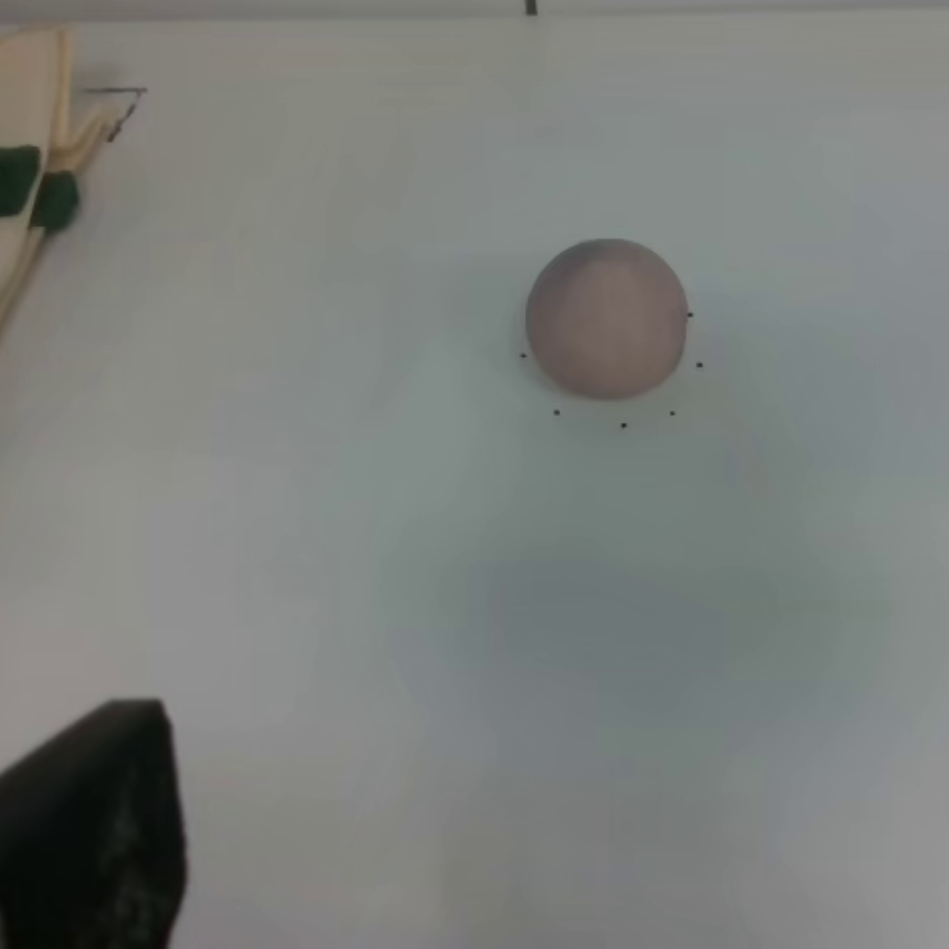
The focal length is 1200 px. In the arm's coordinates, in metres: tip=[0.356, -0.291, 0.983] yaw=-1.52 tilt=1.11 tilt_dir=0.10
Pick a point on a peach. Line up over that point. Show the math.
Peach: pixel (606, 318)
Spot straight below the gripper: below the image
Gap right in the image ≈ -0.015 m
Gap up in the image ≈ 0.281 m
Image right, in the arm's axes = (cos(yaw), sin(yaw)) = (cos(-1.52), sin(-1.52)) = (0.051, -0.999)
Image up, in the arm's axes = (-sin(yaw), cos(yaw)) = (0.999, 0.051)
Move = gap right × image right + gap up × image up = -0.015 × (0.051, -0.999) + 0.281 × (0.999, 0.051) = (0.280, 0.029) m
New position = tip + move = (0.356, -0.291) + (0.280, 0.029) = (0.636, -0.262) m
Distance to move = √(0.280² + 0.029²) = 0.281 m
Lined up before the move (within 0.02 m)? 0.281 ≥ 0.02, so no
